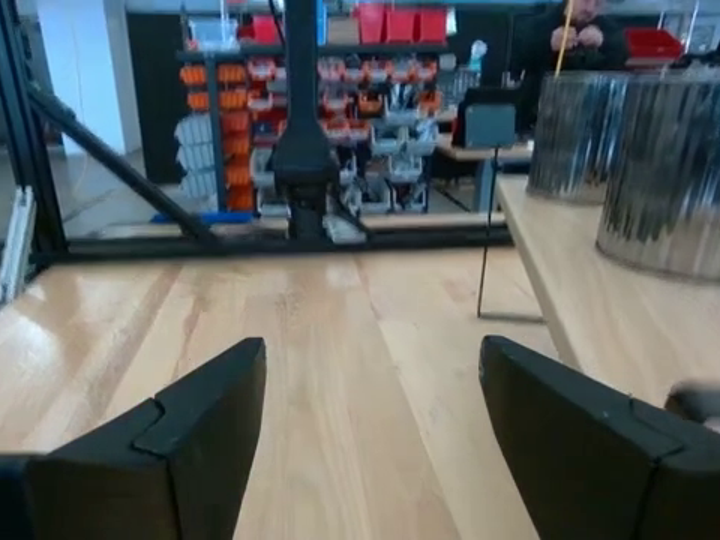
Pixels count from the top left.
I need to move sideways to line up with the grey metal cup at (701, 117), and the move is 14.9 cm to the right.
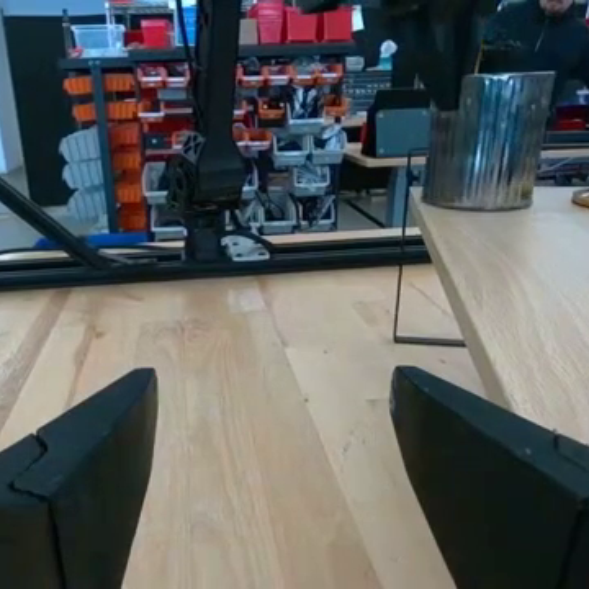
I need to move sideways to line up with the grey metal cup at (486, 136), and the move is 16.5 cm to the right.
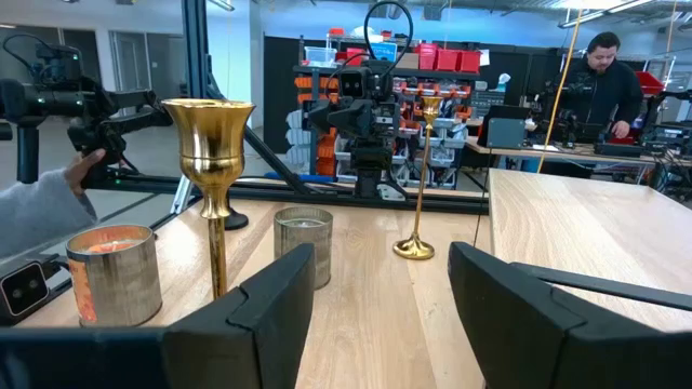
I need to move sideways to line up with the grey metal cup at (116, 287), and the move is 23.9 cm to the left.
